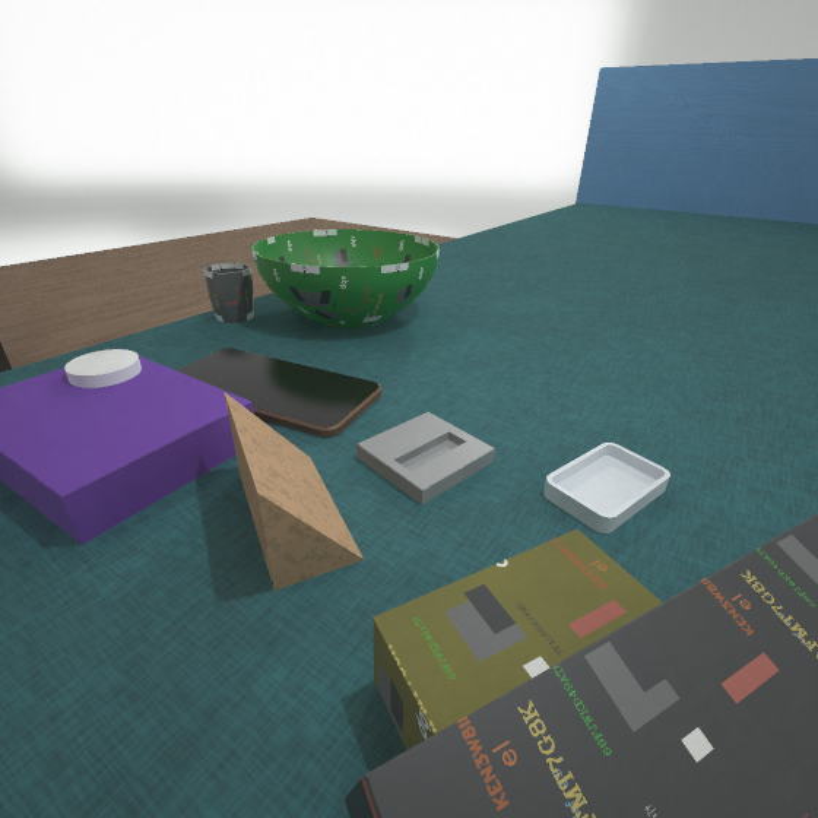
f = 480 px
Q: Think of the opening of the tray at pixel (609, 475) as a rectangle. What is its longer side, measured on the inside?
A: Around 6.1 centimetres.
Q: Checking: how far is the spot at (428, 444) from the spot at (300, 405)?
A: Around 10.1 centimetres.
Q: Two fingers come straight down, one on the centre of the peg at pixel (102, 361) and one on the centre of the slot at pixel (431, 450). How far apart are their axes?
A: Around 22.7 centimetres.
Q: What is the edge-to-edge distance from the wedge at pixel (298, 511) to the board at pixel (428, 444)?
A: Around 2.6 centimetres.
